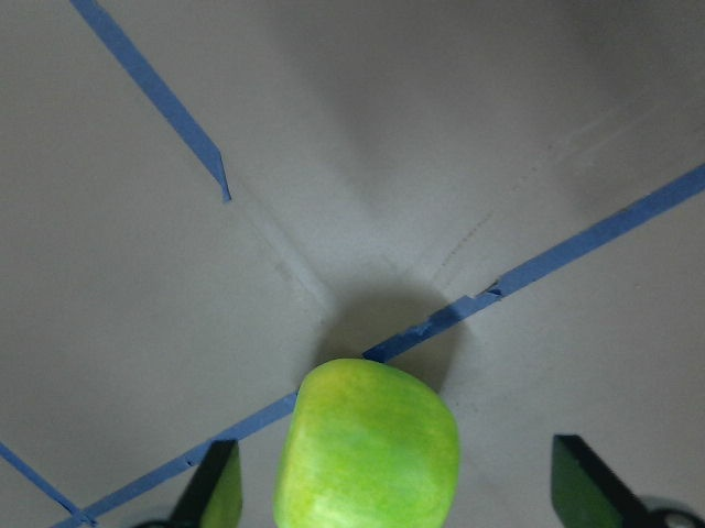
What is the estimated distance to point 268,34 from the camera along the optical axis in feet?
0.63

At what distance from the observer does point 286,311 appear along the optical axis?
0.24 metres

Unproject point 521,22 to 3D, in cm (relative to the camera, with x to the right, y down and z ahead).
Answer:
(5.8, -8.4, 17.7)

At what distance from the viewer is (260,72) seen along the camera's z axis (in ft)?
0.65

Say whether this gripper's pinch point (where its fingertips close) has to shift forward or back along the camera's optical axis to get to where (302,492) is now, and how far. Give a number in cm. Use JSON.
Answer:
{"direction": "forward", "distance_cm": 2.8}

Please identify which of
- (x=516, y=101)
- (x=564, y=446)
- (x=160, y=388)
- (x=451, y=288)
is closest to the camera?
(x=564, y=446)

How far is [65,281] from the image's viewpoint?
0.827 feet

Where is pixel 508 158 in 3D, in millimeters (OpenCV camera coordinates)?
(59, -41, 197)

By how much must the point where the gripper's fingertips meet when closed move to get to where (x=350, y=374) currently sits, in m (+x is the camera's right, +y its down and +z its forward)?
(-0.013, -0.013, 0.045)

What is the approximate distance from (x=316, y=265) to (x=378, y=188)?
0.149 ft

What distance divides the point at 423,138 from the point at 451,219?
0.116 feet

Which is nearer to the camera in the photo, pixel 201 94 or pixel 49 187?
pixel 201 94

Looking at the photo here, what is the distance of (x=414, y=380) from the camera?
0.22m

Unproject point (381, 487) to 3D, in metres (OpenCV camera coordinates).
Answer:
(0.010, 0.081, 0.186)

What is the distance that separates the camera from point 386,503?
7.31 inches

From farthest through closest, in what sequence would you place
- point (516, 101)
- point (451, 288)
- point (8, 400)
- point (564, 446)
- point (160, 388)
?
point (8, 400)
point (160, 388)
point (451, 288)
point (516, 101)
point (564, 446)

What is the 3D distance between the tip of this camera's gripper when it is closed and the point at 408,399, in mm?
41

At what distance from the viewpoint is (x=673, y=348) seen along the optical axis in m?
0.22

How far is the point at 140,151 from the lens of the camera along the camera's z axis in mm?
218

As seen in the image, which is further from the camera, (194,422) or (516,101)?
(194,422)

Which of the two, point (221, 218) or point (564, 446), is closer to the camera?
point (564, 446)

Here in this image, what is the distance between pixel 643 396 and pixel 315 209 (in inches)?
6.73

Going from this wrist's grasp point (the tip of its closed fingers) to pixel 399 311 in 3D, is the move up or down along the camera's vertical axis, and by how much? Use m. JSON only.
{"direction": "up", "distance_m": 0.036}

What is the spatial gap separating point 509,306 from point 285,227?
0.10 metres

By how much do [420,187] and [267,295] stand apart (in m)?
0.09

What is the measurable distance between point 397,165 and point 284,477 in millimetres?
130

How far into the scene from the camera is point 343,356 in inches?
9.73
